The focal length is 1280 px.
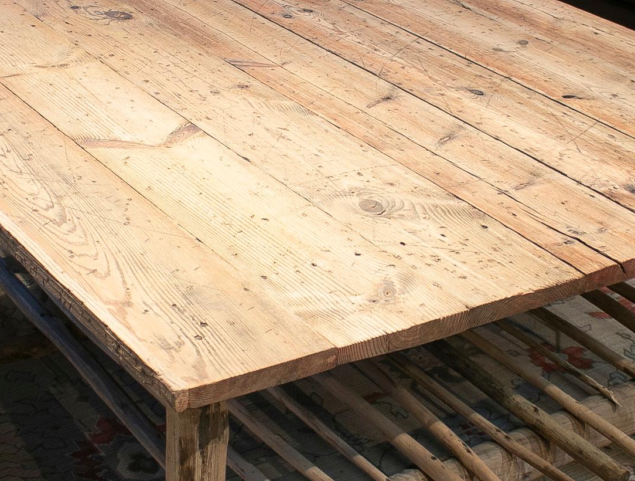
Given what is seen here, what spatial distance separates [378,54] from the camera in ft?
7.17

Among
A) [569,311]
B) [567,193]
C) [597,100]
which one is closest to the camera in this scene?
[567,193]

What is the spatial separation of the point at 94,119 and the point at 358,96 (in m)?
0.41

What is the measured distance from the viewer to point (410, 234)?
1.59m

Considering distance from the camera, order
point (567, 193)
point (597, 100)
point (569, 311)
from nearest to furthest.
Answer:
point (567, 193)
point (597, 100)
point (569, 311)

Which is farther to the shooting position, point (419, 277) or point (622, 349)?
point (622, 349)

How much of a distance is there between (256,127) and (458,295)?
0.53 metres

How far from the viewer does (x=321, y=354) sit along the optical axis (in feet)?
4.36

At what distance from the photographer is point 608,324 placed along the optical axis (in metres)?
2.38

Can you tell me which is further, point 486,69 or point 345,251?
point 486,69

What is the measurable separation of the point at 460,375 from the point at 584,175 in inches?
17.6

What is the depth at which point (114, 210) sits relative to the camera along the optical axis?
5.27ft

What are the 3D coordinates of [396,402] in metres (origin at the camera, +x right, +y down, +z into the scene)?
(0.12, 0.25, 1.94)

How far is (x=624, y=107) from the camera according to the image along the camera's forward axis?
2.03 meters

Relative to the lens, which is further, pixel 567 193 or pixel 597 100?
pixel 597 100

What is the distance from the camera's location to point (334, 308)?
1411 millimetres

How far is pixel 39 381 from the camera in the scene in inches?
84.8

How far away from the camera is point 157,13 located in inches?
91.9

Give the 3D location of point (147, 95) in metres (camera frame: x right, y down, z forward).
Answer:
(-0.26, -0.22, 1.96)

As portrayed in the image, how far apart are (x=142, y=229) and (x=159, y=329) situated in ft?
0.79

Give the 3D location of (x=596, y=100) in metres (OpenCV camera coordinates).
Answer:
(0.45, -0.22, 2.05)

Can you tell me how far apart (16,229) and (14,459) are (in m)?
0.54

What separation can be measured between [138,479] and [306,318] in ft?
2.19
